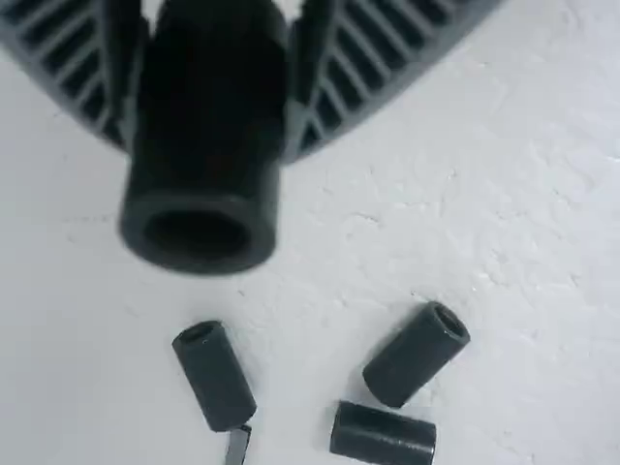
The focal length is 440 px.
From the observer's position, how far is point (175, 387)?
24.1 centimetres

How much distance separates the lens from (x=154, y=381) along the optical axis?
24.2cm

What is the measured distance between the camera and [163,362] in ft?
0.794

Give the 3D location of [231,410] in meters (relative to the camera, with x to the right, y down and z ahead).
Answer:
(-0.037, 0.092, 0.221)

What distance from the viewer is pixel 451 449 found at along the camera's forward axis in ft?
0.726

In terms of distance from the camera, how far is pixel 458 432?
22.3cm

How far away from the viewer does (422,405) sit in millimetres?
225

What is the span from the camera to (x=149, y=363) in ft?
0.795

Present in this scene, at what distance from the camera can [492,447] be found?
221 millimetres

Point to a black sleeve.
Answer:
(201,173)
